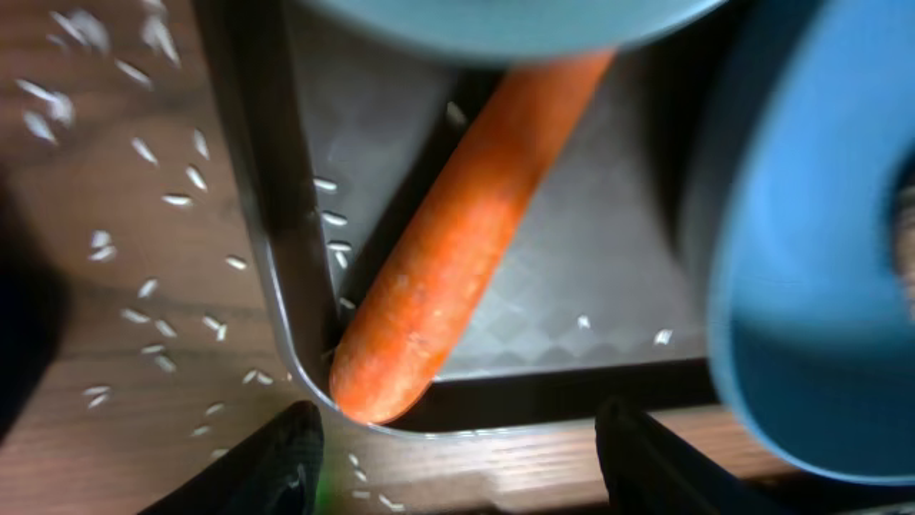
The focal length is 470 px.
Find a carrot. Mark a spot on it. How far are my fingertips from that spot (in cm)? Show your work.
Where the fingertips would meet: pixel (456, 422), depth ≈ 9.5 cm
Carrot: pixel (411, 321), depth ≈ 12.1 cm
Ahead = object depth - fingertip depth = 12.1 - 9.5 = 2.6 cm
Right of the fingertips ≈ -1.2 cm
Down from the fingertips ≈ -1.7 cm
Distance = sqrt(ahead^2 + right^2 + down^2) = sqrt(2.6^2 + (-1.2)^2 + (-1.7)^2) = 3.3 cm
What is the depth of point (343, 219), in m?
0.131
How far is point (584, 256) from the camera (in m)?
0.147
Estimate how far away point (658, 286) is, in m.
0.156
